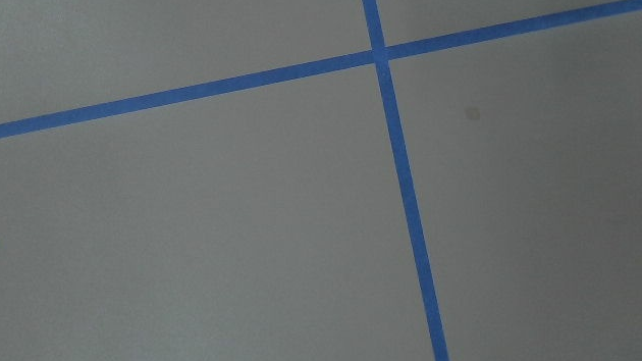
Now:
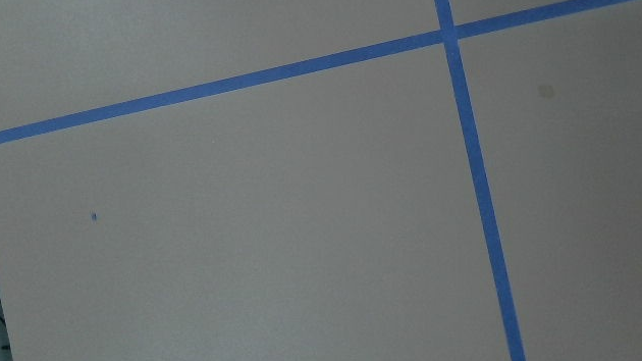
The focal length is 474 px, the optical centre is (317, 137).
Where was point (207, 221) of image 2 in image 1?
[125, 248]
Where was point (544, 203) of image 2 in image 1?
[471, 224]
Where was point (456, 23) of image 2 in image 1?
[387, 45]
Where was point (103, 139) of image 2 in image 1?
[7, 158]
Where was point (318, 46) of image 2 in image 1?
[248, 63]
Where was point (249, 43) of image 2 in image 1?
[174, 57]
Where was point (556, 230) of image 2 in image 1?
[483, 251]
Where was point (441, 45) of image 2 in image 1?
[373, 65]
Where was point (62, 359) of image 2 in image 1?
out of view
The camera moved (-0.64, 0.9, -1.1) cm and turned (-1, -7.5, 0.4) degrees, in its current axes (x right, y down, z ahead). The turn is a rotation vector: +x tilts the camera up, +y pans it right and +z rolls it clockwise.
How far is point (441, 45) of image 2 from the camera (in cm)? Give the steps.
Match in image 1: (373, 65)
Lens distortion: small
Corrected for the turn = (373, 65) rotated by (1, 7.5, -0.4) degrees = (437, 54)
Shift in y = 54 − 45 = 9 px, too small to triangulate
Estimated depth ≈ 34.6 cm
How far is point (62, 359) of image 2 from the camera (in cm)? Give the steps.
Match in image 1: out of view, so can't triangulate
Estimated depth ≈ 38.7 cm
